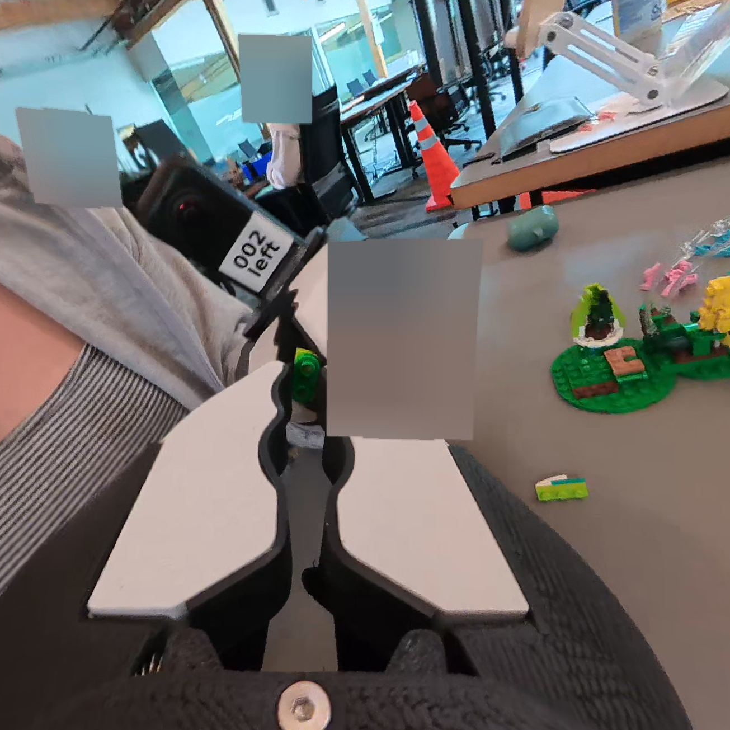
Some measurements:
- Which is closest to the camera between the green baseplate located at x=643, y=354 and the small green studded plate located at x=305, y=375? Answer in a sentence.
- For the green baseplate located at x=643, y=354 versus the small green studded plate located at x=305, y=375, closer to the camera is the small green studded plate.
- closest to cam between the spot at pixel x=544, y=515 and the spot at pixel x=551, y=356? Answer in a sentence.
- For the spot at pixel x=544, y=515 versus the spot at pixel x=551, y=356, closer to the camera is the spot at pixel x=544, y=515.
- Depth to the spot at pixel x=382, y=214, please. Report lengths in inches. Answer in a sentence.
- In camera coordinates, the spot at pixel x=382, y=214 has a depth of 155.0 inches.
- Of the spot at pixel x=302, y=605 and the spot at pixel x=393, y=522, which sits deeper in the scene? Answer in a sentence.
- Of the spot at pixel x=302, y=605 and the spot at pixel x=393, y=522, the more distant from the viewpoint is the spot at pixel x=302, y=605.
